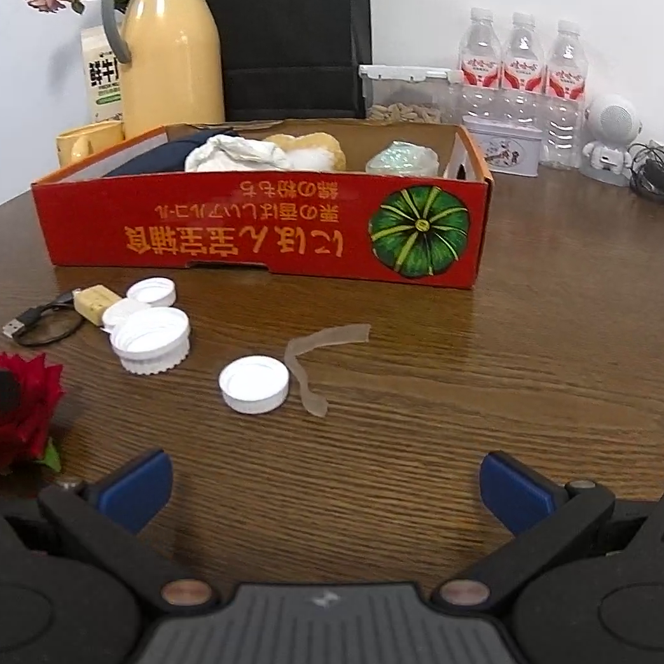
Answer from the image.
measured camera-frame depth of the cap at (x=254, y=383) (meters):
0.200
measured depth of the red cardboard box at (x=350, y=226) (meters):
0.274
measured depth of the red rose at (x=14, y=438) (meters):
0.156
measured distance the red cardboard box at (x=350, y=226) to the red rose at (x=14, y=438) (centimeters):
21.1
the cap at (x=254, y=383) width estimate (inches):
1.2
